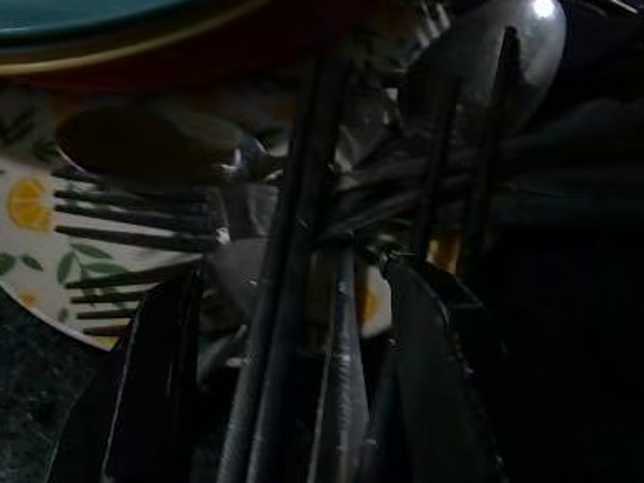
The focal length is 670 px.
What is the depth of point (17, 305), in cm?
18.9
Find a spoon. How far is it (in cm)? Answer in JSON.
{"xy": [115, 142], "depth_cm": 21.7}
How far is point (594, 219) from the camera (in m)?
0.19
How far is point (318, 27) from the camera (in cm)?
23.1
